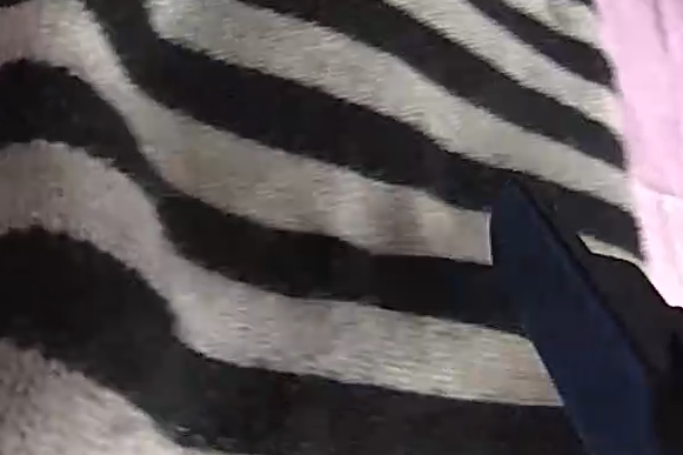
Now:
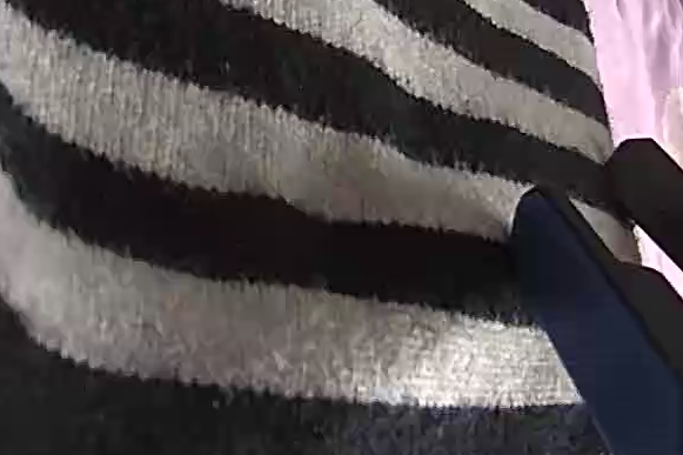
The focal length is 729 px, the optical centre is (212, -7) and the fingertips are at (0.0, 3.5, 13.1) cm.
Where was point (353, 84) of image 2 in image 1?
[400, 146]
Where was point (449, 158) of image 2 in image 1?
[478, 203]
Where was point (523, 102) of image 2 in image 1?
[547, 153]
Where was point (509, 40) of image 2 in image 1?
[537, 99]
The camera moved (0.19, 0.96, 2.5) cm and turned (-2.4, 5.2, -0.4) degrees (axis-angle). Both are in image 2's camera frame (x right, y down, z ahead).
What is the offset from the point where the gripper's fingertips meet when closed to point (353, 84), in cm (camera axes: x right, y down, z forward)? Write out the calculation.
Match in image 1: (400, 146)
Lens distortion: too large to triangulate
Estimated depth ≈ 11.3 cm
Right of the camera = (x - centre x) × depth / focal length = (353 - 212) × 11.3 / 729 = 2.2 cm
Down from the camera = (y - centre y) × depth / focal length = (84 - (-7)) × 11.3 / 729 = 1.4 cm
Offset = (right, down, depth) - fingertips = (2.2, 1.4, 11.3) - (0.0, 3.5, 13.1) = (2.2, -2.1, -1.8) cm
If I closed now, would that point be between the fingertips? no
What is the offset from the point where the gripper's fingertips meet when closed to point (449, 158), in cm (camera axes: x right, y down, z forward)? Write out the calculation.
Match in image 1: (478, 203)
Lens distortion: too large to triangulate
Estimated depth ≈ 11.8 cm
Right of the camera ≈ 4.1 cm
Down from the camera ≈ 2.8 cm
Offset = (right, down, depth) - fingertips = (4.1, 2.8, 11.8) - (0.0, 3.5, 13.1) = (4.1, -0.7, -1.3) cm
If I closed now, would that point be between the fingertips? maybe
